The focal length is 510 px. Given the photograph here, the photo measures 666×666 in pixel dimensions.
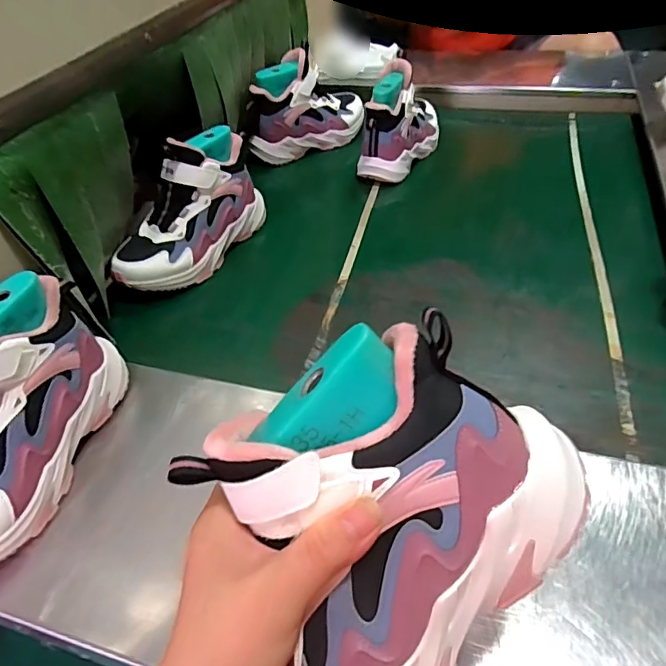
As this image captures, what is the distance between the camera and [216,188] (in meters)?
0.65

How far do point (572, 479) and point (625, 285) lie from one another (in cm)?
45.1

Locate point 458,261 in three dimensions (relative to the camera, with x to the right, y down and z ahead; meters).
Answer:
(0.162, -0.092, 0.662)

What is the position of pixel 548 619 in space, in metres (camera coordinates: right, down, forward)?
(0.142, 0.189, 0.336)

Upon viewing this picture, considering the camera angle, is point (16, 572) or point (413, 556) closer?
point (413, 556)

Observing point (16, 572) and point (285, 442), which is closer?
point (285, 442)

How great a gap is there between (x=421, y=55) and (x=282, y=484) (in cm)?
114.2

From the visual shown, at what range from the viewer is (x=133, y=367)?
1.693 ft

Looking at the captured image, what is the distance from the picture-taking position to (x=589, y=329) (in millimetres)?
565

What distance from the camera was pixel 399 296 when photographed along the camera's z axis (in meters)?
0.62

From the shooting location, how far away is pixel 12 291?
0.40 m

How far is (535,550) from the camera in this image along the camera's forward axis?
0.24 m

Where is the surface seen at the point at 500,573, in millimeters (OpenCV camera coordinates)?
(77, 111, 236)

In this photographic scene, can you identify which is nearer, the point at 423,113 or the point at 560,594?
the point at 560,594

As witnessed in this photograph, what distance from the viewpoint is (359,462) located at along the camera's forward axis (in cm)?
22.7

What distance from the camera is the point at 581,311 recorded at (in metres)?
0.59

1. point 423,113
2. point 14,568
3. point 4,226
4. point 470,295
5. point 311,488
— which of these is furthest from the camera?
point 423,113

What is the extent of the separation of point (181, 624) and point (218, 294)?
1.644ft

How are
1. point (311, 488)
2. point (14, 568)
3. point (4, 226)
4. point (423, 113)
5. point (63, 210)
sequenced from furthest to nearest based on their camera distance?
point (423, 113) > point (63, 210) > point (4, 226) > point (14, 568) > point (311, 488)

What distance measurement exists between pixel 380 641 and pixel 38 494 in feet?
1.00

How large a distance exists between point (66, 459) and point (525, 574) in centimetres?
36.9

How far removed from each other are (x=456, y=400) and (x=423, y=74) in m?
1.05

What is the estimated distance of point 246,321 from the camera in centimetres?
73.9
